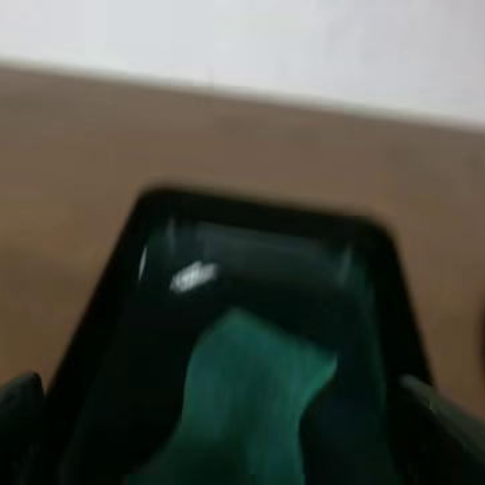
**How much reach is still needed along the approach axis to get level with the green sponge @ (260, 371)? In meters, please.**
I'd say 0.111 meters.

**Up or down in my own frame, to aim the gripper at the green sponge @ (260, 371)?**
You'd move down.

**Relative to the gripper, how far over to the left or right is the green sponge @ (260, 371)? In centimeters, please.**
Around 2.4 centimeters to the right.

